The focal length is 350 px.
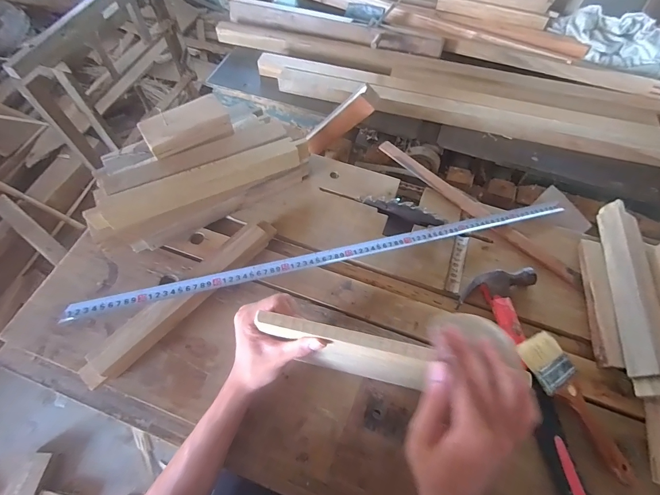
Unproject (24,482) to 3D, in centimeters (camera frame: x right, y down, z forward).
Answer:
(-95.0, 72.9, 107.2)

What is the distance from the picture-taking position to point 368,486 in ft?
1.365

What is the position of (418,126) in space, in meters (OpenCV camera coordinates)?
(0.211, -0.291, 0.826)

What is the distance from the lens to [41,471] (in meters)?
1.100

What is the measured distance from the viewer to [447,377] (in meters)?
0.305

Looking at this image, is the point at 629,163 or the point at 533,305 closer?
the point at 533,305

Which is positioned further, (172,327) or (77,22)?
(77,22)

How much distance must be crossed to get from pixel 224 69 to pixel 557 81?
83.5cm

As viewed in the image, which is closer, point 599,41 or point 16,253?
point 599,41

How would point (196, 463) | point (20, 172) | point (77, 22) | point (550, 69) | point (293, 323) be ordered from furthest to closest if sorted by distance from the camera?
point (20, 172) → point (77, 22) → point (550, 69) → point (196, 463) → point (293, 323)

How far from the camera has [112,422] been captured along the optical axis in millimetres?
1204

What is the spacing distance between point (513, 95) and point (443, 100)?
7.04 inches

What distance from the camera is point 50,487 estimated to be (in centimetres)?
109.2

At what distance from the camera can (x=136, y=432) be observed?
1172mm

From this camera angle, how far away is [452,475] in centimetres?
30.0

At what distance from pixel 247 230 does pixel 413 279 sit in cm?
27.5

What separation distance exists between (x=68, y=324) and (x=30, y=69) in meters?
0.935

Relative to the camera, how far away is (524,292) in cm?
53.2

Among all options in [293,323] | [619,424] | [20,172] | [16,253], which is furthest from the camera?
[20,172]

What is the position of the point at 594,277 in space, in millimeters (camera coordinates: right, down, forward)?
(397, 45, 518)

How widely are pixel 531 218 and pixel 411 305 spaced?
10.35 inches

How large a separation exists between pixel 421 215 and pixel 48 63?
3.906 ft

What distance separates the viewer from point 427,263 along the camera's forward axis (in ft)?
1.845
